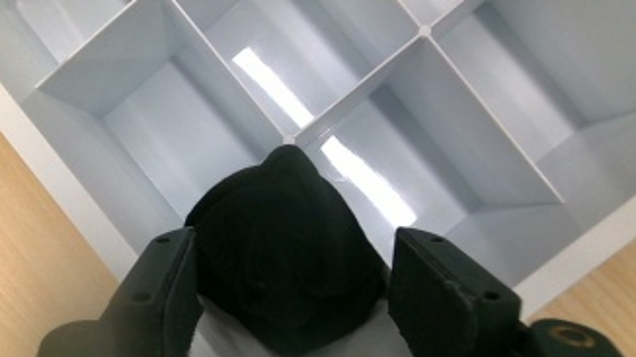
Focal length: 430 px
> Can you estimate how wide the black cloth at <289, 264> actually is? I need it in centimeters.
roughly 5.3 centimeters
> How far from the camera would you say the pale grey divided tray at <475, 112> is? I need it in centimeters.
roughly 14.8 centimeters
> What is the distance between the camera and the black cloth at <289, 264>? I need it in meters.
roughly 0.136 meters
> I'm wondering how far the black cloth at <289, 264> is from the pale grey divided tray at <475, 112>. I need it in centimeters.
roughly 8.5 centimeters
